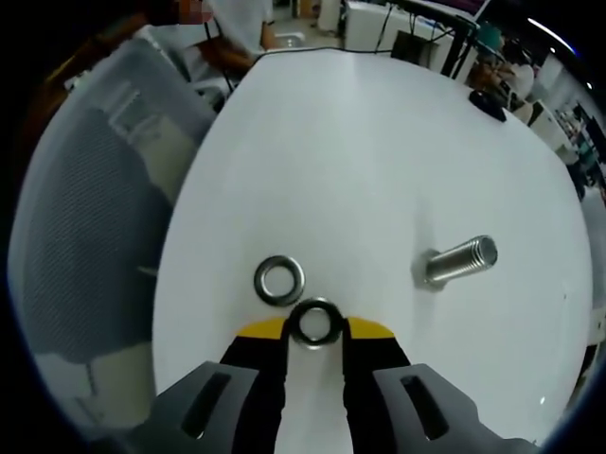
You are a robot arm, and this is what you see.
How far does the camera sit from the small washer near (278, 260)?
about 5.4in
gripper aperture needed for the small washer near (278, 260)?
about 1.4in
